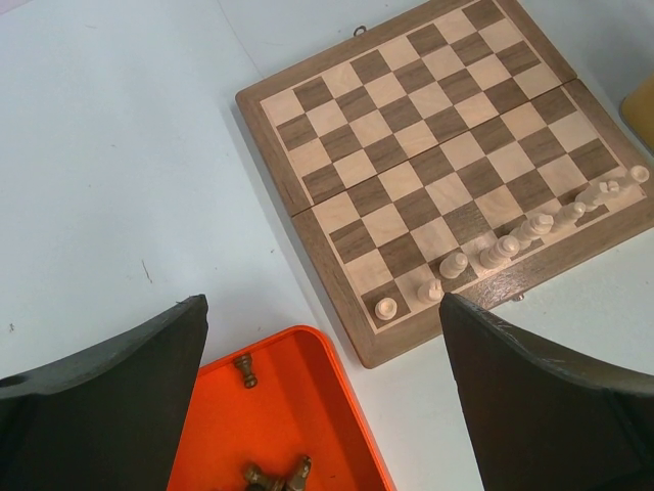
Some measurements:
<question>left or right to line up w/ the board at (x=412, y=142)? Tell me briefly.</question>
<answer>My answer: right.</answer>
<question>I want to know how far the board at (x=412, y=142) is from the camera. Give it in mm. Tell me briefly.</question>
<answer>Its depth is about 355 mm.</answer>
